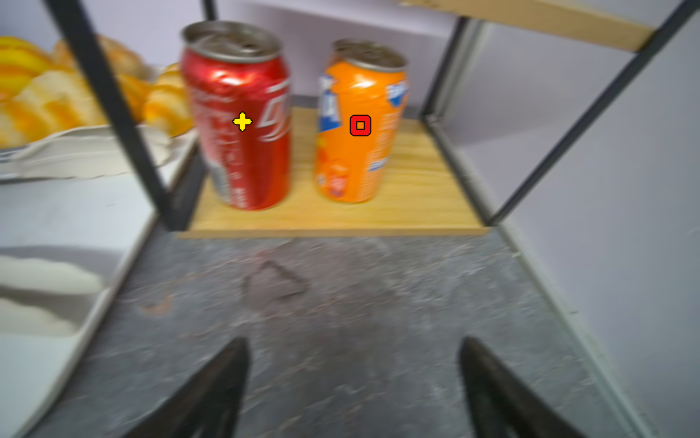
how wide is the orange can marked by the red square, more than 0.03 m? yes
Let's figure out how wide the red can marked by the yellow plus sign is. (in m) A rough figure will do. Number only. 0.06
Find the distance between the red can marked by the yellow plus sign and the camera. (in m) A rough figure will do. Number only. 0.15
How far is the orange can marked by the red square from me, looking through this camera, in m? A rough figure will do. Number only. 0.17
